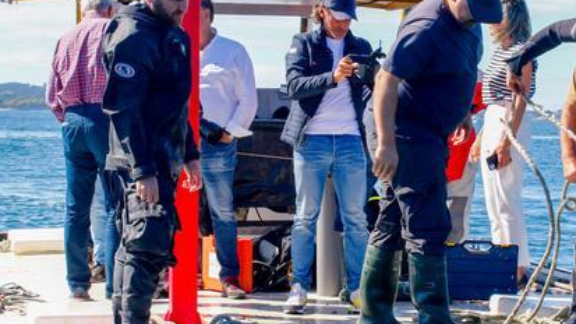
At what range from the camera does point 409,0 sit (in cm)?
1105

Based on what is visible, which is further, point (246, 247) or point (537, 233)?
point (537, 233)

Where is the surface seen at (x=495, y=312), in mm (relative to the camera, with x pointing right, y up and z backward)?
(1235, -893, -8055)

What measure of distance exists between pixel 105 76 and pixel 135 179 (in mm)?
1703

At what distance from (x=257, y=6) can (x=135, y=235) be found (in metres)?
4.63

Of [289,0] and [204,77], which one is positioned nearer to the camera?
[204,77]

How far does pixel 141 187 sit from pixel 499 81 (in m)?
2.92

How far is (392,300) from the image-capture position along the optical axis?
6.94 meters

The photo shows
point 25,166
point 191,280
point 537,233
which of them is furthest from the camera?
point 25,166

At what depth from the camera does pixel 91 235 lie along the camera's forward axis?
999 cm

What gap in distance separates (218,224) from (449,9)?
2.64 m

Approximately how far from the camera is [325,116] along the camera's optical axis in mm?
8125

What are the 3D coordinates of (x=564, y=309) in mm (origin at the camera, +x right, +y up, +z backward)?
(1556, -830, -7611)

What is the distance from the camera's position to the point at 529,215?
28.4m

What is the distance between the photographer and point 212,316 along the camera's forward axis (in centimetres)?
793

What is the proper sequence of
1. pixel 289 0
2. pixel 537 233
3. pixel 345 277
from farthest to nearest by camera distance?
1. pixel 537 233
2. pixel 289 0
3. pixel 345 277

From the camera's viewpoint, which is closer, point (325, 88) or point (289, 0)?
point (325, 88)

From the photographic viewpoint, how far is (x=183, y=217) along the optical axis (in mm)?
7273

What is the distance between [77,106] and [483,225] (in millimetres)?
19750

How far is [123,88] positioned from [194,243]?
1.17 metres

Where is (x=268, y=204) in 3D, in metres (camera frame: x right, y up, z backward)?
(-0.14, -0.31, -9.96)

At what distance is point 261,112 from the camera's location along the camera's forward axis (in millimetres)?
11136

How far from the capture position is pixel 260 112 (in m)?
11.1
